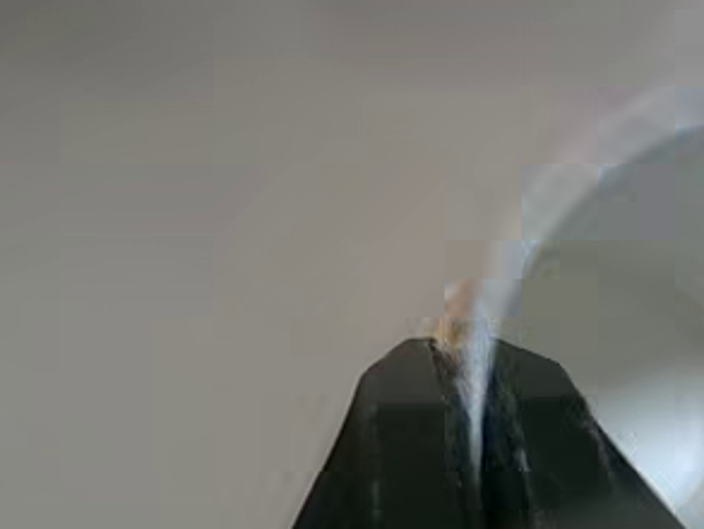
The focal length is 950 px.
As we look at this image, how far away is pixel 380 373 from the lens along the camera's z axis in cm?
7.8

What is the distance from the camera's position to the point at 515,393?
0.248 ft

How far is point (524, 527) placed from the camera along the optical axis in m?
0.07

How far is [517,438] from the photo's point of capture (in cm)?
7.1

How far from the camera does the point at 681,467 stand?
142 mm

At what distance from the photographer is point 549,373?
0.259 feet

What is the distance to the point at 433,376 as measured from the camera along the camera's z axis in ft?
0.26

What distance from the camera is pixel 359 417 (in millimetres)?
73
